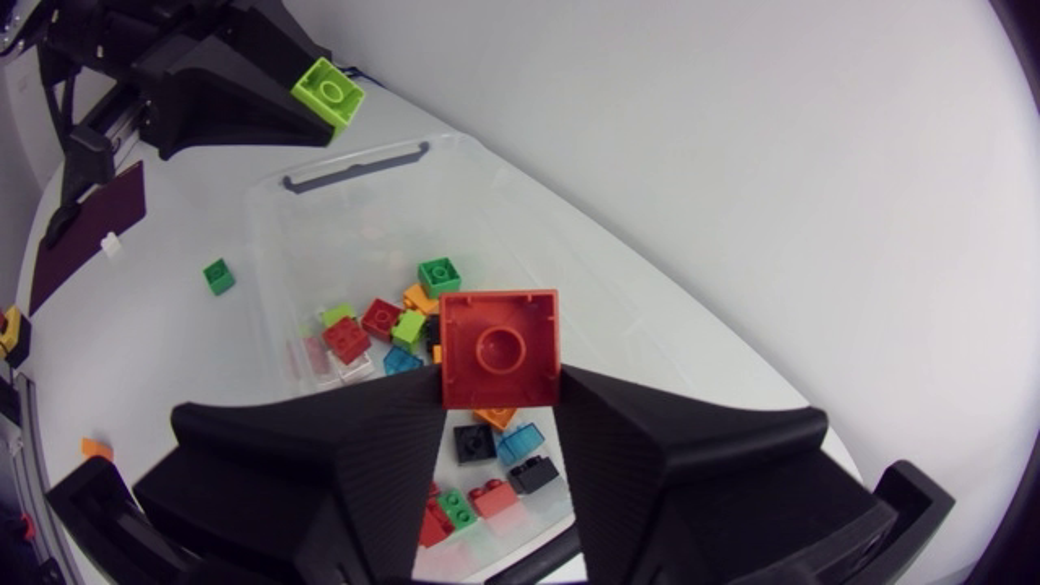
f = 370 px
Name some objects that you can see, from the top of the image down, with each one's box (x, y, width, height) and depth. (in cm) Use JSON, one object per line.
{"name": "clear plastic bin", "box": [249, 133, 390, 449], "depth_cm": 27.4}
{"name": "green toy brick", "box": [418, 257, 44, 42], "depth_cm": 34.3}
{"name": "green toy brick", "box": [203, 258, 33, 38], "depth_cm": 32.9}
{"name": "orange toy brick", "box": [403, 283, 36, 32], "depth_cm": 34.9}
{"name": "black toy brick", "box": [424, 314, 16, 40], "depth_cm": 33.3}
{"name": "blue toy brick", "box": [384, 346, 38, 29], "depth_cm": 31.8}
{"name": "orange toy brick", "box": [473, 408, 44, 24], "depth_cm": 29.6}
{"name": "blue toy brick", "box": [497, 422, 47, 44], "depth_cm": 27.9}
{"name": "black toy brick", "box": [453, 424, 44, 39], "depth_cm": 28.4}
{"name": "black toy brick", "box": [509, 457, 50, 37], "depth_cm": 26.0}
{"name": "green toy brick", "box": [437, 489, 41, 41], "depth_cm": 24.5}

